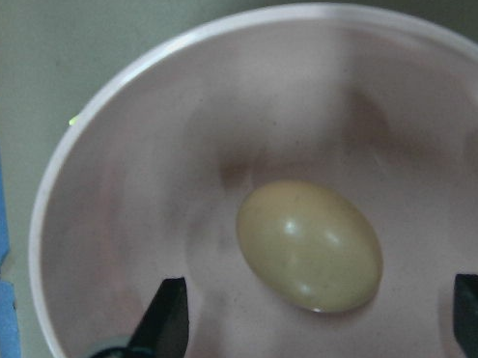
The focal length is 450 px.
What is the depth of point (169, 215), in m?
0.17
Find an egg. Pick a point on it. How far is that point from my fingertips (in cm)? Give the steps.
Where the fingertips would meet: pixel (317, 289), depth ≈ 16.0 cm
Egg: pixel (309, 243), depth ≈ 15.3 cm
Ahead = object depth - fingertip depth = 15.3 - 16.0 = -0.7 cm
Right of the fingertips ≈ -0.3 cm
Down from the fingertips ≈ -1.8 cm
Total distance = √(ahead² + right² + down²) = √((-0.7)² + (-0.3)² + (-1.8)²) = 2.0 cm
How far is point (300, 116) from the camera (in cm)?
17.2
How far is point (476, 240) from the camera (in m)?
0.15
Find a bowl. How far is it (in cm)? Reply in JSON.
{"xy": [375, 105], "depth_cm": 16.4}
